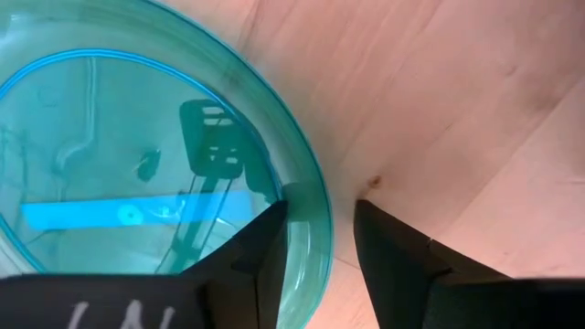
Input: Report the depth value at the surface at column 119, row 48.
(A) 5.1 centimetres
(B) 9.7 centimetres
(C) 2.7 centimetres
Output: B
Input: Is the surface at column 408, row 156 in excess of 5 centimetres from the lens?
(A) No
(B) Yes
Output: B
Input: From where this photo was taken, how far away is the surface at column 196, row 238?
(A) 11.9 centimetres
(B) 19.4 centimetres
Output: A
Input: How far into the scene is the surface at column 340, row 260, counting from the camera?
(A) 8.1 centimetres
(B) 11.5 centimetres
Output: B
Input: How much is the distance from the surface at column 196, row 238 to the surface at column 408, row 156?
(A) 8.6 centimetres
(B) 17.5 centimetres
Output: A
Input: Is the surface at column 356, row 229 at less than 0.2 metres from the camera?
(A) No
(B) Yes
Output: B
